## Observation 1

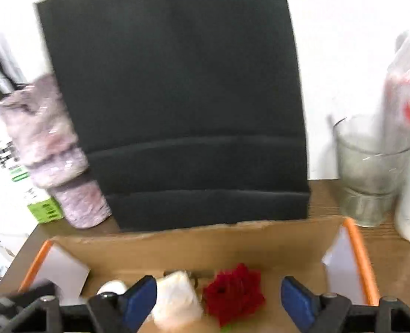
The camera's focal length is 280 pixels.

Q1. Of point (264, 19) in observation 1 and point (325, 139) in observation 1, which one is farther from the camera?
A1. Point (325, 139) in observation 1

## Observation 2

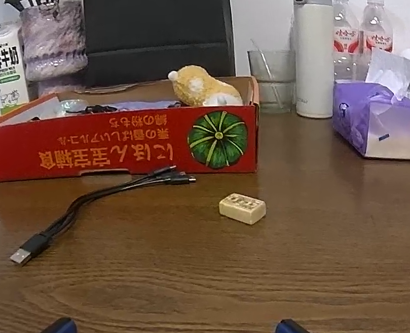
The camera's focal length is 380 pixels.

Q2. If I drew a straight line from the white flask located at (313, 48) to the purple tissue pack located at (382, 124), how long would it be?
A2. Roughly 21.4 cm

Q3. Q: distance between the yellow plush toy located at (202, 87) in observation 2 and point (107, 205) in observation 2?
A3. Roughly 24.4 cm

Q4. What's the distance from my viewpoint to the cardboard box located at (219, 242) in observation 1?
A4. Roughly 23.6 cm

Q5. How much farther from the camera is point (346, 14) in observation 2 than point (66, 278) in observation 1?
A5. 35.0 cm

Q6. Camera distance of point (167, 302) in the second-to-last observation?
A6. Roughly 22.1 cm

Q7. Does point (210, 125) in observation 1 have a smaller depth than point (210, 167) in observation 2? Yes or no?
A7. Yes

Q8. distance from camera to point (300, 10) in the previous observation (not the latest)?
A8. Roughly 25.7 cm

